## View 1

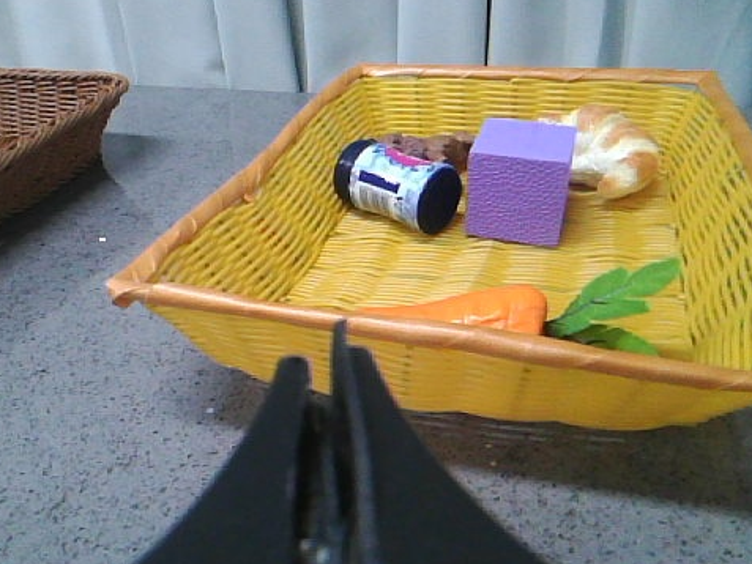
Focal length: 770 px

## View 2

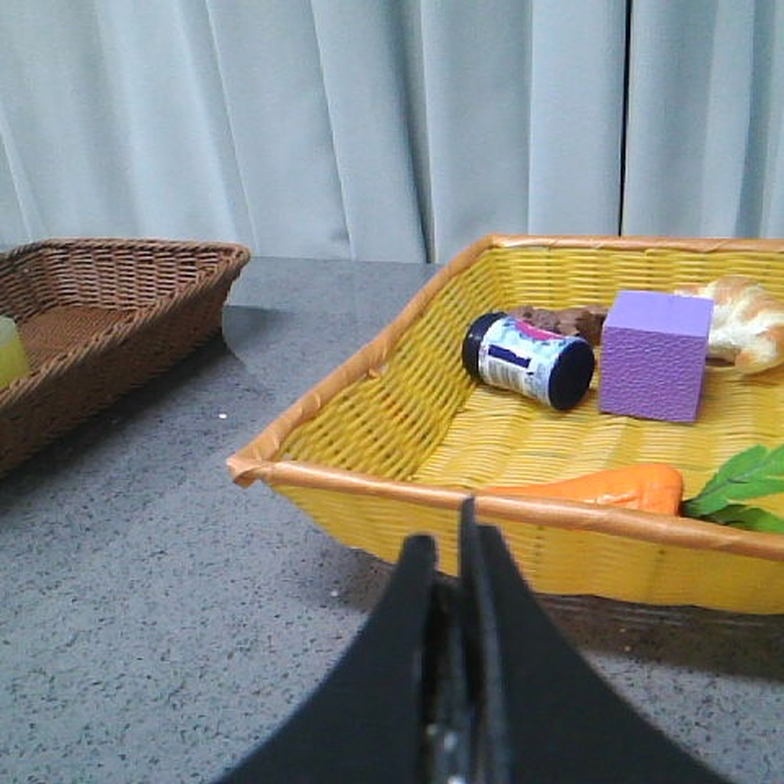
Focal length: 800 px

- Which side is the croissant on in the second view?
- right
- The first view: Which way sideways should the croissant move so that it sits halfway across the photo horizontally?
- left
